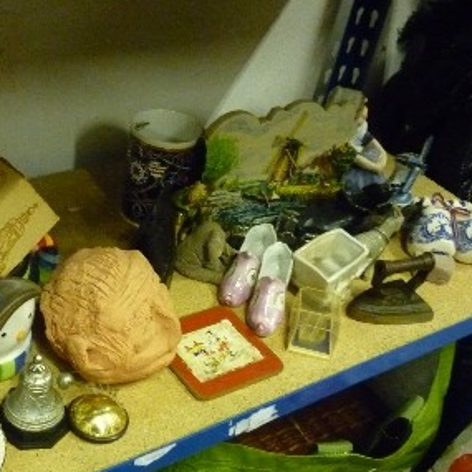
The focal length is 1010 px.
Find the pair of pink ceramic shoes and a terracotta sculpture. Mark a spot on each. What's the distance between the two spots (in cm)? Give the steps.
Pair of pink ceramic shoes: pixel (259, 279), depth: about 119.8 cm
Terracotta sculpture: pixel (110, 315), depth: about 103.9 cm
Offset in the image plane: about 18.2 cm
Depth offset = 119.8 - 103.9 = 15.9 cm
Straight-line distance = sqrt(offset in the image plane^2 + depth offset^2) = sqrt(18.2^2 + 15.9^2) = 24.2 cm
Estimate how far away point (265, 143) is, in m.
1.26
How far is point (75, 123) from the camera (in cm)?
139.8
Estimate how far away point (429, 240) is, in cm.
128.8
